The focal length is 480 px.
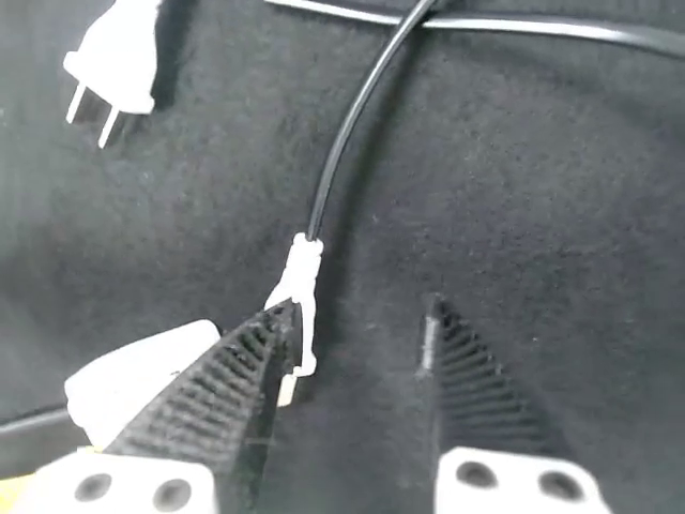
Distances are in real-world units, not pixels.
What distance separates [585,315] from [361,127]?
0.272 feet

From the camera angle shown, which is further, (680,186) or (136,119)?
(136,119)

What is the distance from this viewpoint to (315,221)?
14.0 centimetres

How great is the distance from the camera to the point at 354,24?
13.2 centimetres

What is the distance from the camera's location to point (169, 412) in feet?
0.292

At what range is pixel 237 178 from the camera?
14.7cm

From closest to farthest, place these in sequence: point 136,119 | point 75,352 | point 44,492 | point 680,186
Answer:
point 44,492, point 680,186, point 136,119, point 75,352

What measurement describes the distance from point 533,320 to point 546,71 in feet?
0.225

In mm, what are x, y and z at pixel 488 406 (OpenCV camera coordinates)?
(28, 29, 90)

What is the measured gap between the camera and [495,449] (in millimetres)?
82

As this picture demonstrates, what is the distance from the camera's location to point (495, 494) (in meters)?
0.073

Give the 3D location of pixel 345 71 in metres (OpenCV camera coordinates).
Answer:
(0.002, -0.050, 0.135)

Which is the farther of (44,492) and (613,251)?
(613,251)

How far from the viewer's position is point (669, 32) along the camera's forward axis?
12.0 centimetres

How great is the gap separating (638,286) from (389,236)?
7.0 centimetres

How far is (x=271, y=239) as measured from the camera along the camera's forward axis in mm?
149

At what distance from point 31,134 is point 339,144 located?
10.0cm

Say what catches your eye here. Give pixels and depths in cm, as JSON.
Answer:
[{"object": "small plug", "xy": [297, 287], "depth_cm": 13.4}]
